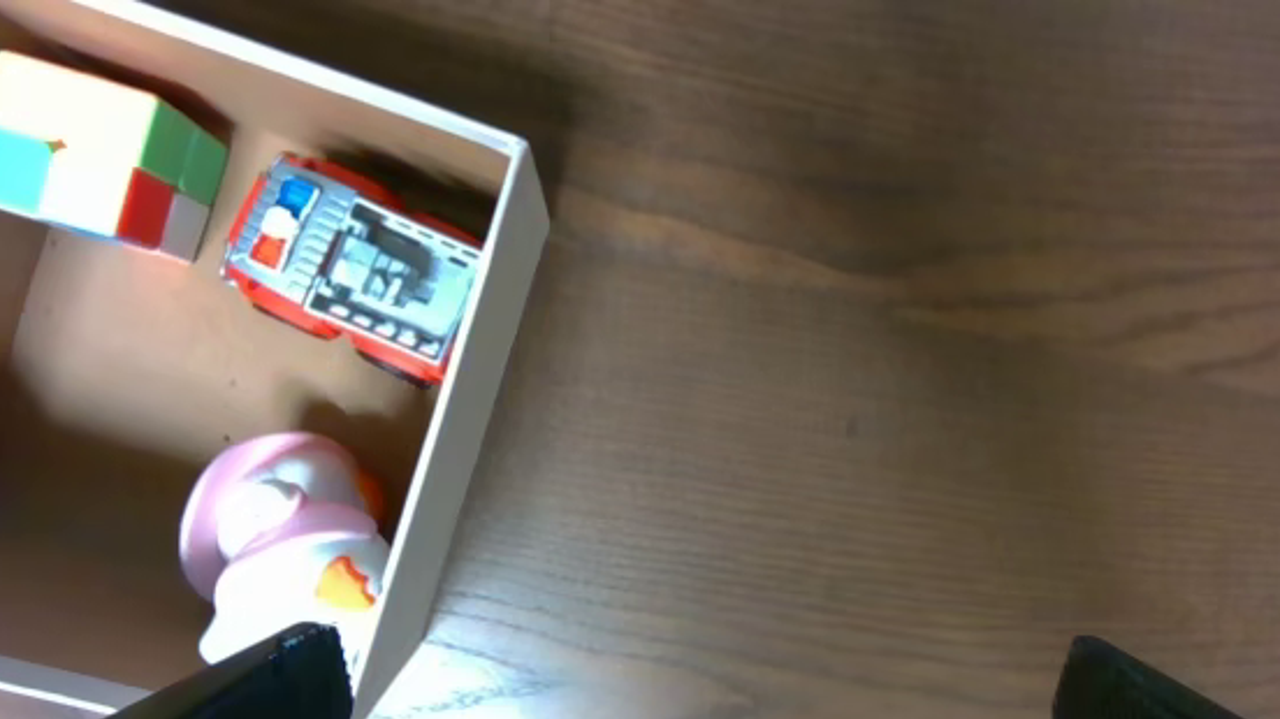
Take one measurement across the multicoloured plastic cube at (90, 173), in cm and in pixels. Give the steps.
Actual size ~ 4.9 cm
Edge pixels: (75, 228), (117, 83)
Size in pixels = sqrt((117 - 75)**2 + (228 - 83)**2) = 151 px
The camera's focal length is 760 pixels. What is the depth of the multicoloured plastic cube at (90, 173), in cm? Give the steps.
Distance from the camera = focal length * actual size / size in pixels = 760 * 4.9 / 151 = 24.7 cm
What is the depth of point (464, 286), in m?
0.249
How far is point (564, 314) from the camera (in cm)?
31.5
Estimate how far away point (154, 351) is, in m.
0.294
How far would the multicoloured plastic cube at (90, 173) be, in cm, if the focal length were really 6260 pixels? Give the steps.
Distance from the camera = focal length * actual size / size in pixels = 6260 * 4.9 / 151 = 203.1 cm
